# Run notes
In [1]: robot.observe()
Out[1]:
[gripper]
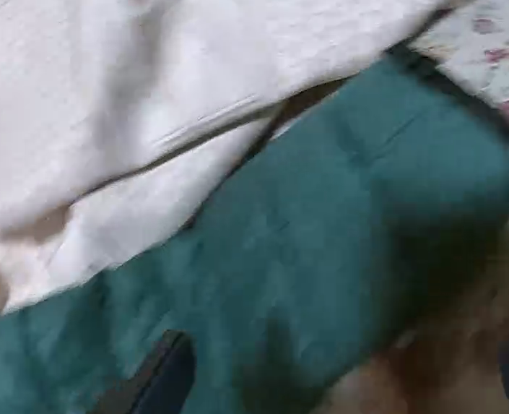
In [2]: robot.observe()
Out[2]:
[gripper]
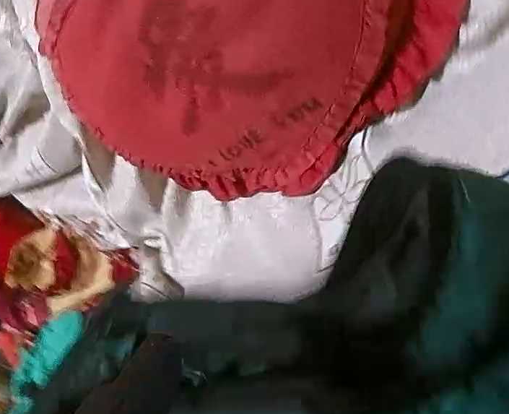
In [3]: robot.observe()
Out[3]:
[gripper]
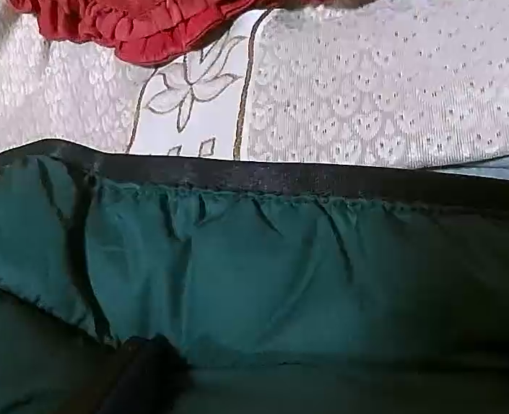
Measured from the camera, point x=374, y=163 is 17.2 cm away.
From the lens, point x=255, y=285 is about 12.2 cm away.
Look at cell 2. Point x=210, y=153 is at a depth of 43.2 cm.
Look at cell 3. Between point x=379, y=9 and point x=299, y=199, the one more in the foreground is point x=299, y=199.
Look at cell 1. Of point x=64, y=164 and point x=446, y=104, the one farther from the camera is point x=64, y=164.
